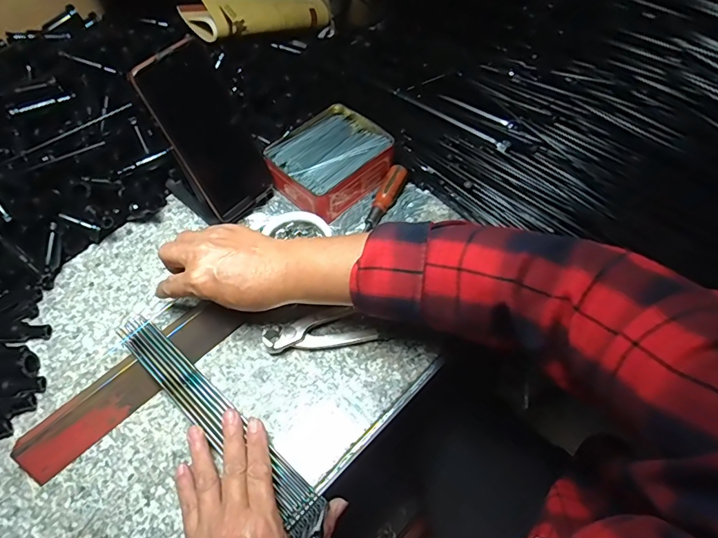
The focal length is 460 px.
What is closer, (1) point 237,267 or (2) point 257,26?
(1) point 237,267

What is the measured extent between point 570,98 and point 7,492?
65.1cm

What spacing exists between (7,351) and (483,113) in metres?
0.550

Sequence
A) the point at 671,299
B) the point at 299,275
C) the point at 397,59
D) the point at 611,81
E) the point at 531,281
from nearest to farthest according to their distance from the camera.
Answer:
the point at 671,299 < the point at 531,281 < the point at 299,275 < the point at 611,81 < the point at 397,59

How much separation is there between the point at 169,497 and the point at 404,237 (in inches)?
10.89

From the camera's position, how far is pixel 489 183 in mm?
515

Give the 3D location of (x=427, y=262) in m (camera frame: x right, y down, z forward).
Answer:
(0.048, -0.005, 0.337)

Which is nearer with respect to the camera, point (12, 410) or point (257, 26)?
point (12, 410)

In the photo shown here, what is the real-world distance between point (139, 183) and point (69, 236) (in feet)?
0.315

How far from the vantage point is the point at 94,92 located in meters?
0.501

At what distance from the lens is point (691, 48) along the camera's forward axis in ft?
1.511

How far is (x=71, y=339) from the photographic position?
436mm

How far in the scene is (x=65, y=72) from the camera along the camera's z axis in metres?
0.495

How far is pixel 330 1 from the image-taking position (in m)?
0.691

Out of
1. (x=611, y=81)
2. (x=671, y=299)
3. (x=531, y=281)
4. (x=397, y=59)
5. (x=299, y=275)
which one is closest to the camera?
(x=671, y=299)

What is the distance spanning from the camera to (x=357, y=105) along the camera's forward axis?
0.571m

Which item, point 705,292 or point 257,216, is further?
point 257,216

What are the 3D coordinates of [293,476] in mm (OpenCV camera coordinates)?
(-53, 166, 367)

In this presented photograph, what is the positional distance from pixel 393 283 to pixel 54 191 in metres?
0.386

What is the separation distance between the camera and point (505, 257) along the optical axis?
12.57 inches

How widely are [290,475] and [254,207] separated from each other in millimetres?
290

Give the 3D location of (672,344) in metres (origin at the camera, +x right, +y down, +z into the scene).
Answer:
(0.165, 0.040, 0.255)

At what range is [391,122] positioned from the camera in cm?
55.1
